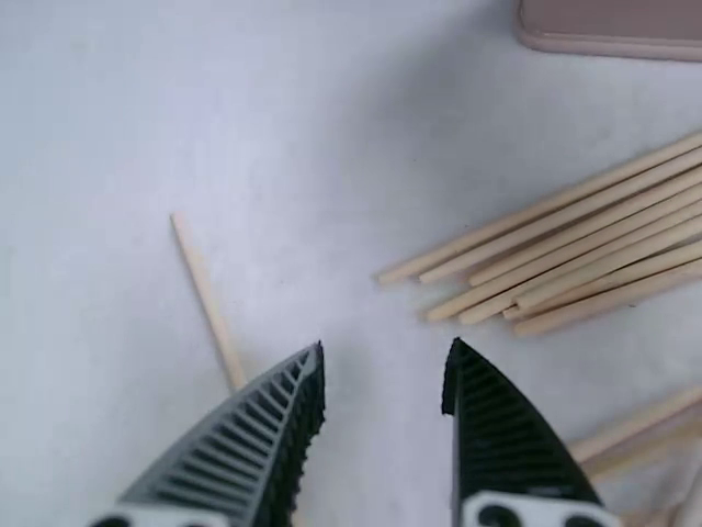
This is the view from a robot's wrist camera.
Estimate the extra distance from the camera to the single chopstick at (206, 298) compared with the surface at (260, 472).
13cm.
Depth of the surface at (609, 324) from the viewer?
17cm.
Please report the distance between the lens and the surface at (635, 450).
15cm.
Quick one: depth of the surface at (580, 403)?
16cm.
Tell me if the surface at (310, 270) is farther away than the surface at (17, 88). (yes/no)
No.
Determine whether the surface at (131, 111) is positioned at a distance of less than 60cm from the camera. (yes/no)
Yes.
